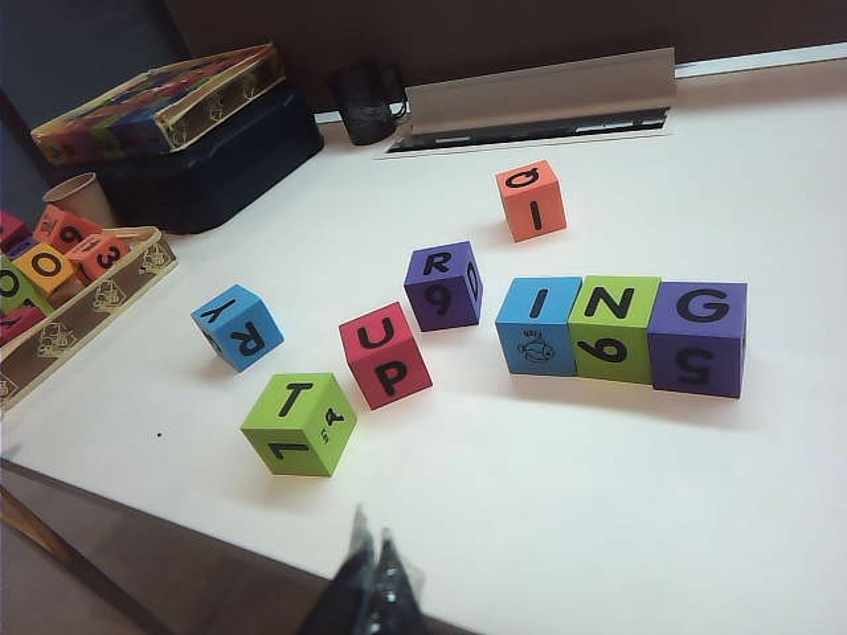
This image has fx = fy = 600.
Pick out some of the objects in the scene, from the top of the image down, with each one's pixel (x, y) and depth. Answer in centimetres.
- black case: [197, 188]; 79.4 cm
- paper cup: [81, 195]; 83.9 cm
- orange letter block: [534, 204]; 55.6 cm
- red letter block: [12, 229]; 78.6 cm
- orange letter block: [64, 230]; 78.7 cm
- orange letter block: [95, 254]; 75.0 cm
- orange letter block: [46, 267]; 73.7 cm
- purple letter block: [444, 287]; 48.1 cm
- green letter block: [16, 290]; 68.1 cm
- green letter block: [609, 319]; 38.0 cm
- red letter block: [21, 319]; 64.9 cm
- blue letter block: [532, 326]; 40.3 cm
- blue letter block: [238, 326]; 53.3 cm
- purple letter block: [696, 331]; 35.1 cm
- red letter block: [383, 355]; 43.3 cm
- wooden block tray: [27, 360]; 62.6 cm
- green letter block: [303, 423]; 39.3 cm

